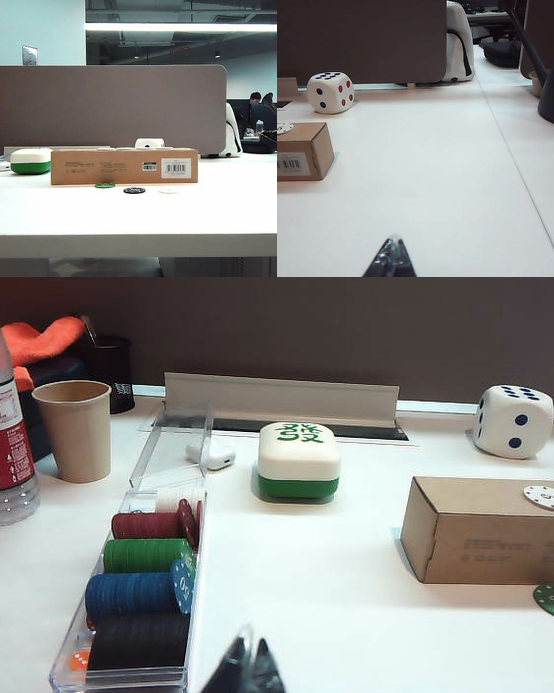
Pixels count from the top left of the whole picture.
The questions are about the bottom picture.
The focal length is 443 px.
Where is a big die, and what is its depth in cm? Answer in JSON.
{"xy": [513, 420], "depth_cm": 58.7}
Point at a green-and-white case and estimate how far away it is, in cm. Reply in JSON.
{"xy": [297, 460], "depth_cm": 44.4}
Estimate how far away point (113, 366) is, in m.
0.65
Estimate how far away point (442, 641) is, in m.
0.31
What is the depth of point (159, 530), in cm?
35.5
